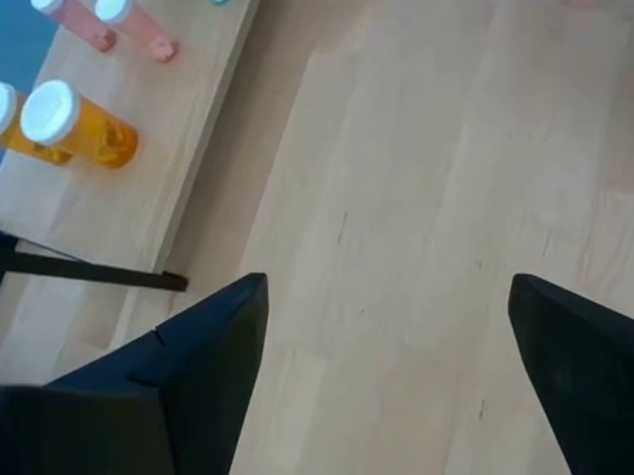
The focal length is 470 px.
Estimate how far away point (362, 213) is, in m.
0.348
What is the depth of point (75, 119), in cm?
31.0
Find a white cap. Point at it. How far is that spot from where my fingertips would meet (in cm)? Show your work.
Where the fingertips would meet: pixel (388, 302), depth ≈ 11.0 cm
White cap: pixel (52, 102), depth ≈ 31.1 cm
Ahead = object depth − fingertip depth = 31.1 − 11.0 = 20.1 cm
Right of the fingertips ≈ -20.8 cm
Down from the fingertips ≈ -9.9 cm
Distance = √(ahead² + right² + down²) = √(20.1² + (-20.8)² + (-9.9)²) = 30.6 cm
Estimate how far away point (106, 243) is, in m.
0.356
